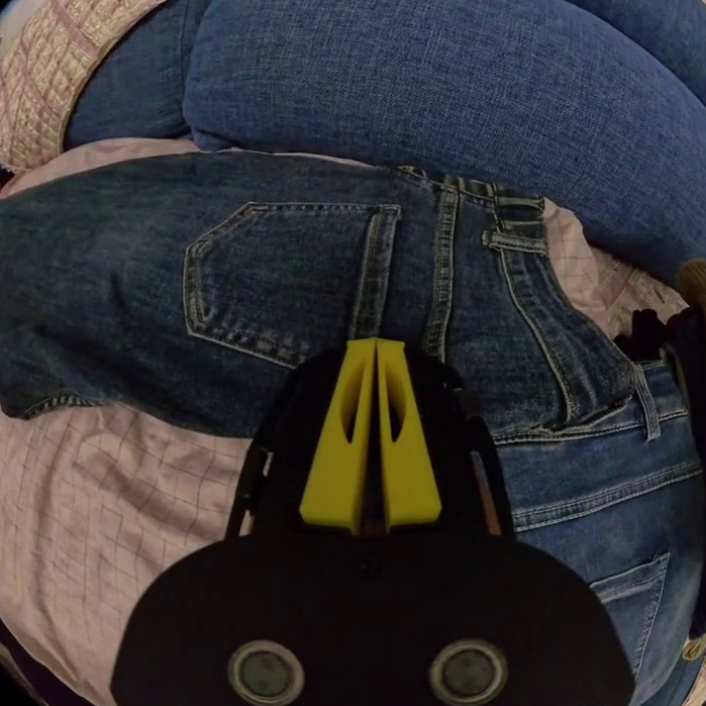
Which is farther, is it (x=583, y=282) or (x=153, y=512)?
(x=583, y=282)

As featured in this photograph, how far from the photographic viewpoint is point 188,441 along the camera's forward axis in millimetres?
211

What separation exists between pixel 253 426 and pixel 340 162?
398 mm

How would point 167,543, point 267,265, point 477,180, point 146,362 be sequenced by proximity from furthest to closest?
point 477,180 > point 267,265 > point 146,362 > point 167,543

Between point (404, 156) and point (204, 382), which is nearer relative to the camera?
point (204, 382)

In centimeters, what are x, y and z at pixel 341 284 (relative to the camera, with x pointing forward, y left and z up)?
(27.3, 1.2, 6.7)

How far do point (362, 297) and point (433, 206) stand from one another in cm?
17.6

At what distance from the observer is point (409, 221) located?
1.028 feet

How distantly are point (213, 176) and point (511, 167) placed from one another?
1.450 feet

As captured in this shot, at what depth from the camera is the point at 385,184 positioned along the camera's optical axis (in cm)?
34.0

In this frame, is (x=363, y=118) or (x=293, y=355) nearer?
(x=293, y=355)

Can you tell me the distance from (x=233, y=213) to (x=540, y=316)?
375 mm

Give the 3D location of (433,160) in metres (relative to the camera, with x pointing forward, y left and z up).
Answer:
(0.346, -0.112, 0.283)

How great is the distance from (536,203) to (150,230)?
526mm

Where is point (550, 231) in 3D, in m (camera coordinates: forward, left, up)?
(0.313, -0.275, 0.172)

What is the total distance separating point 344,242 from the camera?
0.29 metres

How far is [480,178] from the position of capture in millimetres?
345

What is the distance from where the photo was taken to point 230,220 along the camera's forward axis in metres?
0.31

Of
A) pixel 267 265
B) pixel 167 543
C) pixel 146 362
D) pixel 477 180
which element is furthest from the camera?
pixel 477 180

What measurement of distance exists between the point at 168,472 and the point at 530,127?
56.7 cm

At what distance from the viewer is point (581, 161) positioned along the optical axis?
263 mm

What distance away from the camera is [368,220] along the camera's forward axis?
311 mm

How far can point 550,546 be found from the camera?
0.16m
